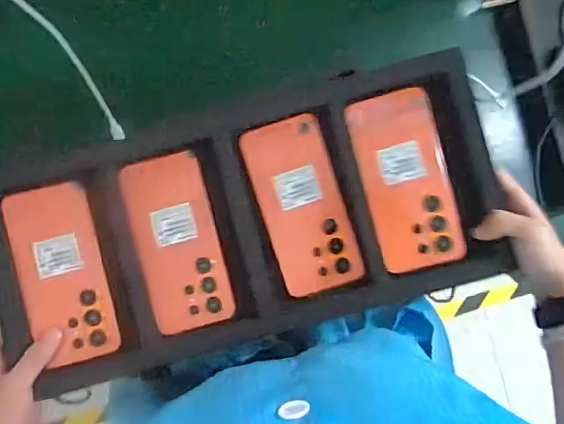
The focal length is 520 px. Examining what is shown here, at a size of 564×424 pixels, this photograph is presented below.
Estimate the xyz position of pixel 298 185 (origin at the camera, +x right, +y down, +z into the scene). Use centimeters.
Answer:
(1.7, -2.6, 51.6)

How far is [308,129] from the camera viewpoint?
0.513m

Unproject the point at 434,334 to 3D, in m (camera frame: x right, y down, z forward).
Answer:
(0.146, 0.117, 0.496)

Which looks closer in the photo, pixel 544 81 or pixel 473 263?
pixel 473 263

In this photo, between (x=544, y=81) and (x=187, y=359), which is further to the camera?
(x=544, y=81)

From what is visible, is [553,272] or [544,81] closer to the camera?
[553,272]

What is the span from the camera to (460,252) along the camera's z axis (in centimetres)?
49.8

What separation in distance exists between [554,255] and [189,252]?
1.140 ft

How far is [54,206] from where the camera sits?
513 mm

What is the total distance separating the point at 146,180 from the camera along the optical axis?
517 mm

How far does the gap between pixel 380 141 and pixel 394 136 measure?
1.5 centimetres

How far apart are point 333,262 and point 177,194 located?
0.167 m

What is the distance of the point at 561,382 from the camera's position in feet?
1.557

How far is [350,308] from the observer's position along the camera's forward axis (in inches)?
20.31

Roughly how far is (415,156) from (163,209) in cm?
25.1

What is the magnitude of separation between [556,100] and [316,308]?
0.438 m

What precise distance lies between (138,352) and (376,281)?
0.792 ft

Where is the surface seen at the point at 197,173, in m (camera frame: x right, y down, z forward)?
(-0.084, -0.038, 0.520)

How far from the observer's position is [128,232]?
1.699 ft

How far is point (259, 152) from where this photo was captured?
517 mm

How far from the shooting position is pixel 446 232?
500 millimetres
